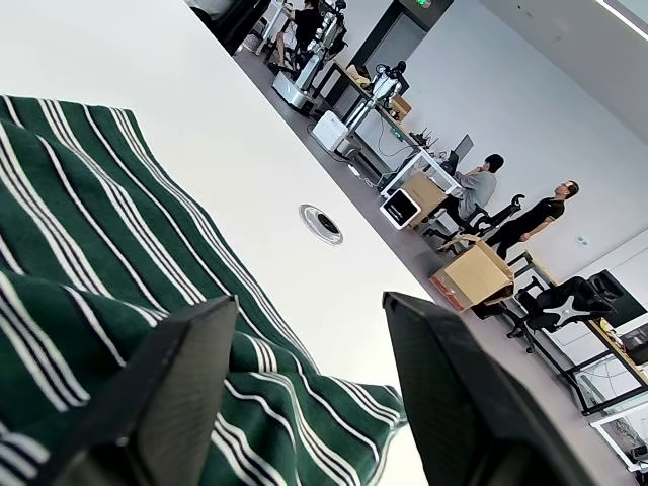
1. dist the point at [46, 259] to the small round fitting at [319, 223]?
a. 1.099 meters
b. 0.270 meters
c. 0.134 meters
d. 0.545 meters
b
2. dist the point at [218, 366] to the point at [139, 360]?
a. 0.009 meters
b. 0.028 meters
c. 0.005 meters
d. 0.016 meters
b
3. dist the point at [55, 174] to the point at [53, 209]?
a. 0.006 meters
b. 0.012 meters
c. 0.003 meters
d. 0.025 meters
d
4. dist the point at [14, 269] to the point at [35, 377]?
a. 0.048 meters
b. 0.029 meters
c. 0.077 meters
a
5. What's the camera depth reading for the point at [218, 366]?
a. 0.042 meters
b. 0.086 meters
b
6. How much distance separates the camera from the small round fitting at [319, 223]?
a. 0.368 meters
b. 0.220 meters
a
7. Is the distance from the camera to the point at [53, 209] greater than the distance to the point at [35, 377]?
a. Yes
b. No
a
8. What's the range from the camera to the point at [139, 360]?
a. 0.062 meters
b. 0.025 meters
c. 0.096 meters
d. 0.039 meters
a
